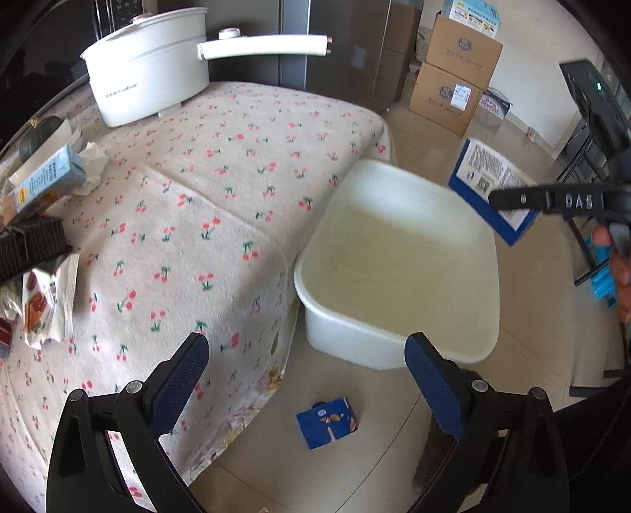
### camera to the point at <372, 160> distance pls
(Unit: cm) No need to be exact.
29cm.

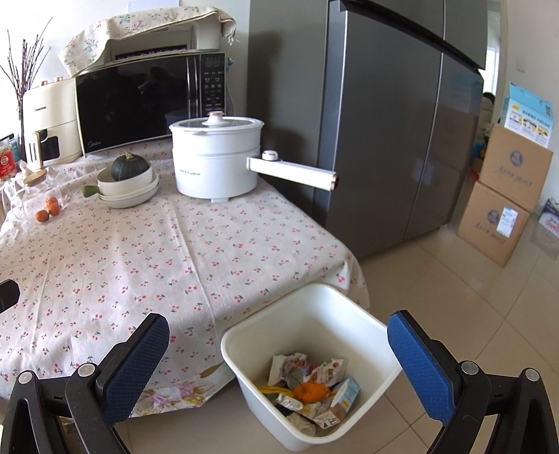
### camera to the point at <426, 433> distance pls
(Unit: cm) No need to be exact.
39cm.

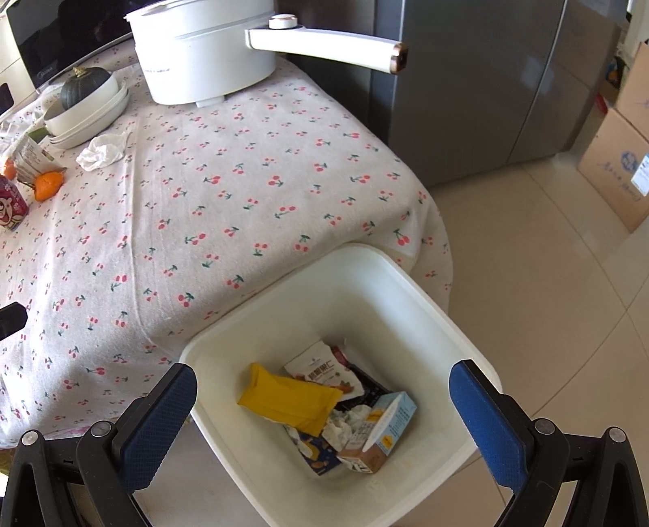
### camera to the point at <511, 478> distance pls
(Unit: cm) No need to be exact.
6cm.

